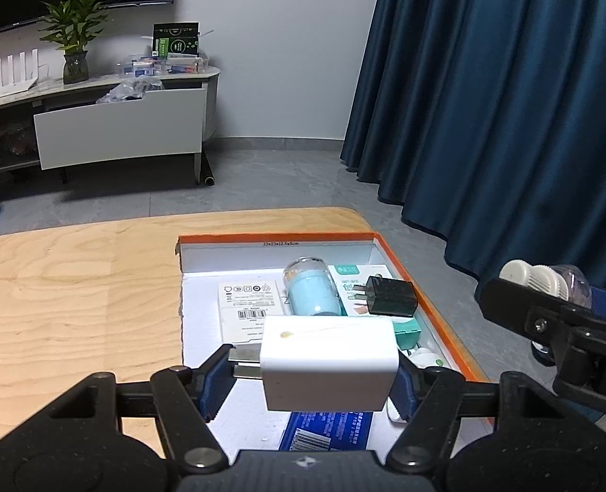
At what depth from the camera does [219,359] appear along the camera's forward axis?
4.63 inches

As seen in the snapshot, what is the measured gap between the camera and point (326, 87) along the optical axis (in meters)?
1.354

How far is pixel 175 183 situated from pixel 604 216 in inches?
49.68

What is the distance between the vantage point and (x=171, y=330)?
10.52 inches

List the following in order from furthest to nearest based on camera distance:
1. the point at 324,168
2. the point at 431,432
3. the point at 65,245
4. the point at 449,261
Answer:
the point at 324,168, the point at 449,261, the point at 65,245, the point at 431,432

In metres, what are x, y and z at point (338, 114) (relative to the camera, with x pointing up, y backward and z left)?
(0.568, -1.446, -0.148)

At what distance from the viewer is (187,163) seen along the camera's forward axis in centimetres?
126.8

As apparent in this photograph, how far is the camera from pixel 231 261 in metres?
0.323

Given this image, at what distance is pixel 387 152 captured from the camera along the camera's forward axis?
129.0 centimetres

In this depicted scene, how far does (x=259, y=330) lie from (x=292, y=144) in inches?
52.59

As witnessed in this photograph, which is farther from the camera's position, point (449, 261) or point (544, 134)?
point (449, 261)

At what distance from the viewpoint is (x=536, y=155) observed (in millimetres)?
708

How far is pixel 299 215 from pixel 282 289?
15.1cm

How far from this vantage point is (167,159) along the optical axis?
4.178 ft

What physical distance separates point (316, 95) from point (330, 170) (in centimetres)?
32.6

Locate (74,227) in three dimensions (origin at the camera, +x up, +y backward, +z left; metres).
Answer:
(0.028, -0.358, 0.272)

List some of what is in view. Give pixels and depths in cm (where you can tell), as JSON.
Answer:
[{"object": "light-blue bottle", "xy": [313, 291], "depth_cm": 27.2}, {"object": "black plug adapter", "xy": [391, 296], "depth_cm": 26.5}, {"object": "light wooden table", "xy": [50, 303], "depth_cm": 26.1}, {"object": "orange-rimmed white box", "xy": [372, 237]}, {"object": "blue packet", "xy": [329, 431], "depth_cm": 18.0}, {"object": "white charger block", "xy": [329, 362], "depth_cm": 10.6}]
